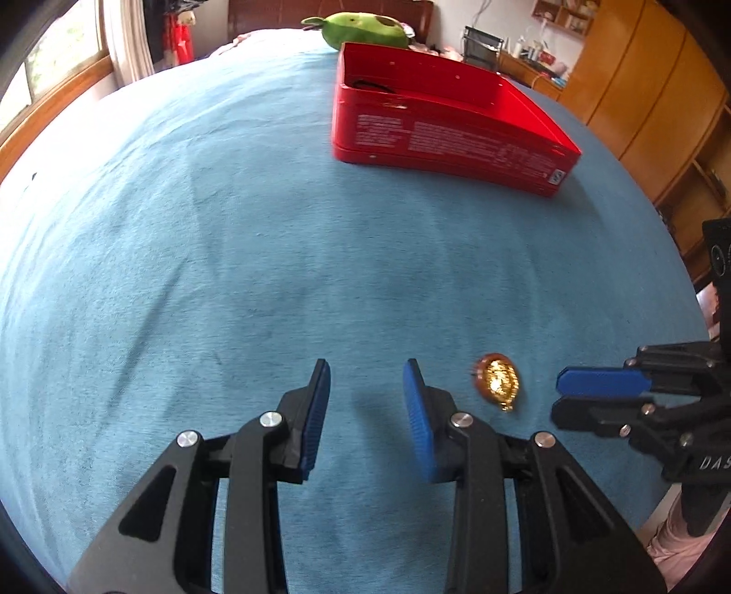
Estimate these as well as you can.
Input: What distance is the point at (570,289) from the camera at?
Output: 7.6 inches
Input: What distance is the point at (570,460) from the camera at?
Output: 2.0 inches
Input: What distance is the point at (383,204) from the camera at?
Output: 7.8 inches
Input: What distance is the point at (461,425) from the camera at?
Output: 2.9 inches
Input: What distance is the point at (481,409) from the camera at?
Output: 5.6 inches
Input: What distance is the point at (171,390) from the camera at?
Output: 4.7 inches
